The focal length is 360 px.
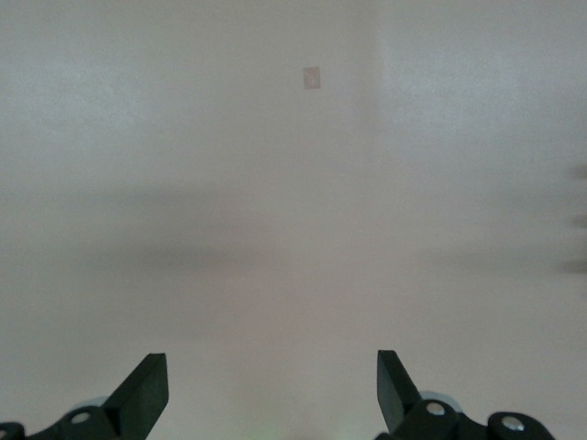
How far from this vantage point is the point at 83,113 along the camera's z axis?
20.74 inches

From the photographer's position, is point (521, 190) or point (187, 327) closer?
point (521, 190)

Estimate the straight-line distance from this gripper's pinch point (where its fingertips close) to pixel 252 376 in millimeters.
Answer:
509

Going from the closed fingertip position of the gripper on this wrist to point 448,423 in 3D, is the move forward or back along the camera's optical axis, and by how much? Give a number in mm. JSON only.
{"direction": "back", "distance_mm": 67}

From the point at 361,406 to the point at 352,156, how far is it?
44.3cm

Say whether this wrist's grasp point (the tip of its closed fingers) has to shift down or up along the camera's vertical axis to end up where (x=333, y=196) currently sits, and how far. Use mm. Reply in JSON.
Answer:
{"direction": "up", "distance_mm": 104}

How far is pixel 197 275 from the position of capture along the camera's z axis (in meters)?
0.583

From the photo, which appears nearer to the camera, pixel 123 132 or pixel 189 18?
pixel 189 18

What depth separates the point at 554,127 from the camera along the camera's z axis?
0.519 metres

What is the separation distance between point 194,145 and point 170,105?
6.6cm

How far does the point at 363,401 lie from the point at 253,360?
211mm

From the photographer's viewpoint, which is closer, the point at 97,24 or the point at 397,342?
the point at 97,24

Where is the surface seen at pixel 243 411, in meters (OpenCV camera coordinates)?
(-0.096, 0.340, 0.642)

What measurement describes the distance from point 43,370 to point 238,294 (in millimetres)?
388

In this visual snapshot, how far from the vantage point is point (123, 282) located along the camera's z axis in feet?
1.930

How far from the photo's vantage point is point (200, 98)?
1.703 feet

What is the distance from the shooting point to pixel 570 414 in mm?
628

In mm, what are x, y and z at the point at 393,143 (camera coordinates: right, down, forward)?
(145, -120, 529)

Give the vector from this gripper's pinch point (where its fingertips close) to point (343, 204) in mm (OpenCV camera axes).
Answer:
(83, -92, 387)

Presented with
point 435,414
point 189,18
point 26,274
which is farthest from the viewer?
point 26,274

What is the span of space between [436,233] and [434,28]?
29.6 centimetres

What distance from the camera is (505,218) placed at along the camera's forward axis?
551 mm

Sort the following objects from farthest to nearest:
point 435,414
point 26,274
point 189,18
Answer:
point 26,274 → point 189,18 → point 435,414

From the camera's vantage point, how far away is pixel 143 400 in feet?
0.418

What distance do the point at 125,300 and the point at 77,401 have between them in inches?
9.13

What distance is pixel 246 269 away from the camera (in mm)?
579

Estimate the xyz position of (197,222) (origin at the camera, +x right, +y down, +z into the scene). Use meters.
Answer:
(-0.156, -0.003, 0.562)
